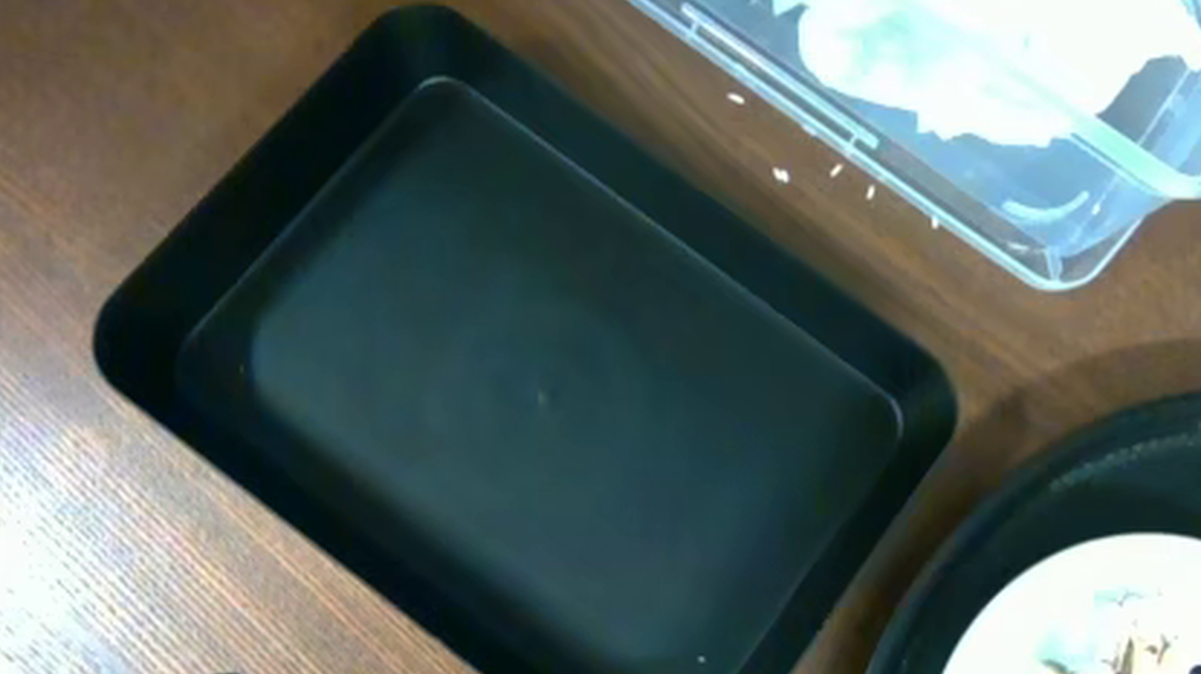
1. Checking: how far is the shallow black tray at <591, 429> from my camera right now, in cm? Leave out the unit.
37.4
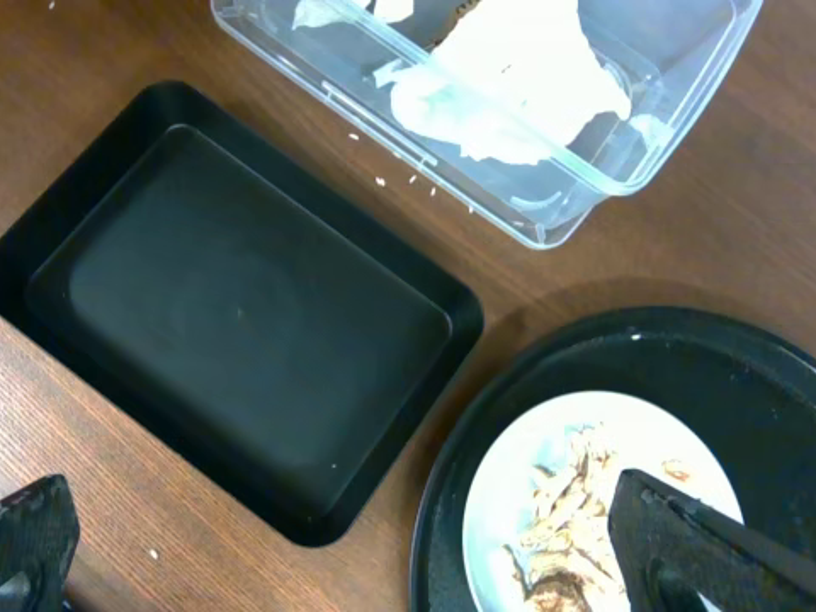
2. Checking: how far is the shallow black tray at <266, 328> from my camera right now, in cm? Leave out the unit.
37.4
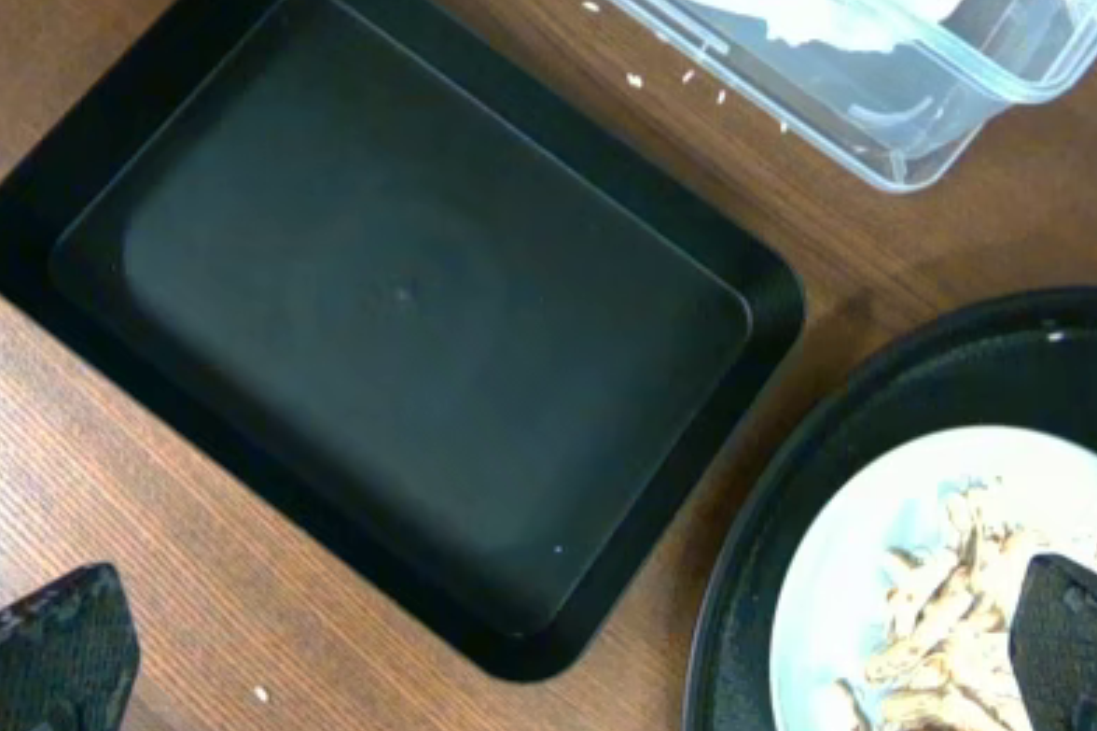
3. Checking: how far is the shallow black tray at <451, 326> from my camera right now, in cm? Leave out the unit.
37.4
